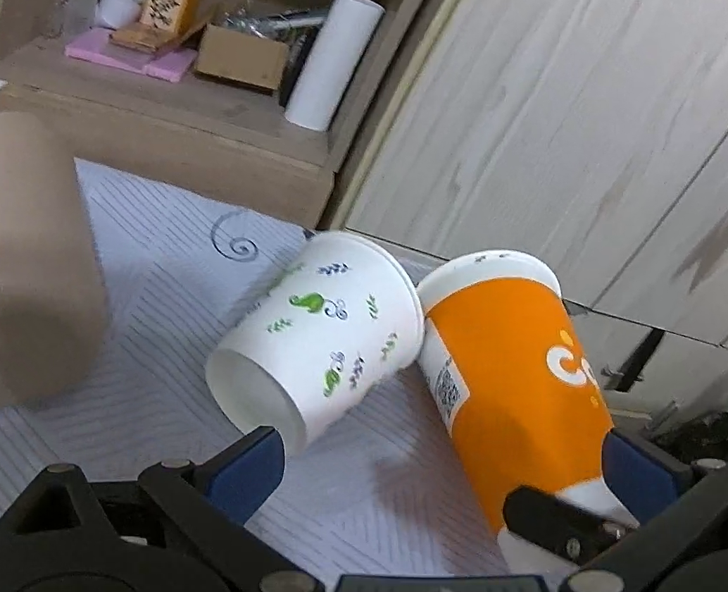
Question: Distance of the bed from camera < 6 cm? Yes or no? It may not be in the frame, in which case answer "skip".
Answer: skip

